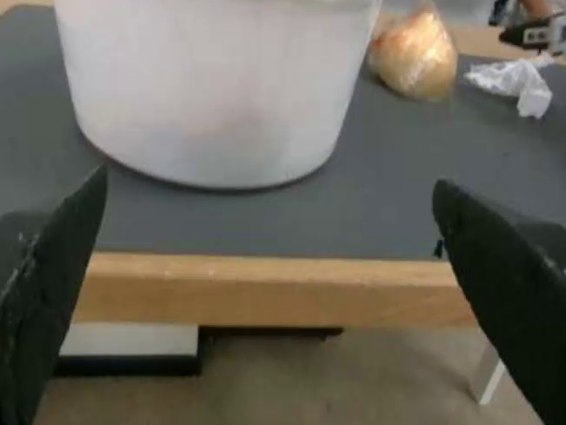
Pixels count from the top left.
The spot at pixel (200, 392) to the spot at pixel (509, 152), how far in cm?
Roughly 90.4 cm in a straight line.
how far between the spot at pixel (130, 348) and the spot at pixel (404, 73)
Report lengths in cm.
My estimate is 89.3 cm.
Looking at this photo, what's the depth of the spot at pixel (203, 154) in cm?
It's roughly 22.1 cm from the lens.
In this picture, how far from the camera is the spot at pixel (422, 378) in cm?
Maybe 126.9 cm.
